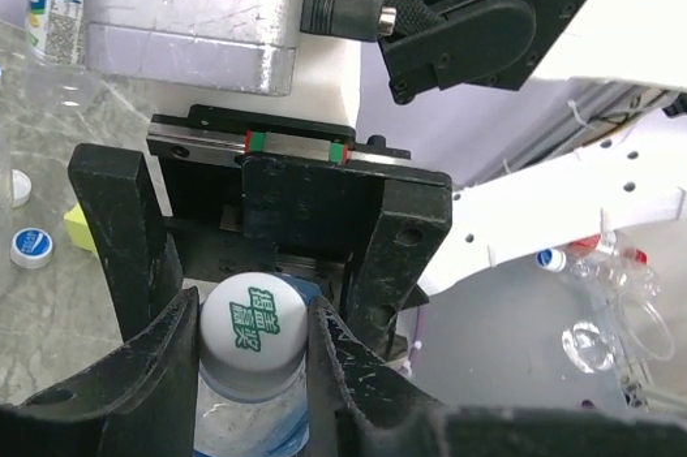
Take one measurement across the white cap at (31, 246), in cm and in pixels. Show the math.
True size ≈ 3.2 cm
Edges: (31, 228), (31, 268)
Size in the image = 268 - 228 = 40 px
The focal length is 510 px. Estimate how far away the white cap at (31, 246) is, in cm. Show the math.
Depth = focal length × true size / size in the image = 510 × 3.2 / 40 = 40.8 cm
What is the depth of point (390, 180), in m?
0.14
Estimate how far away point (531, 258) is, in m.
0.73
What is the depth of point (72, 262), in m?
0.42
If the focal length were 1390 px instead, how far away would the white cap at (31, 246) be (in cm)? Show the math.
Depth = focal length × true size / size in the image = 1390 × 3.2 / 40 = 111.2 cm
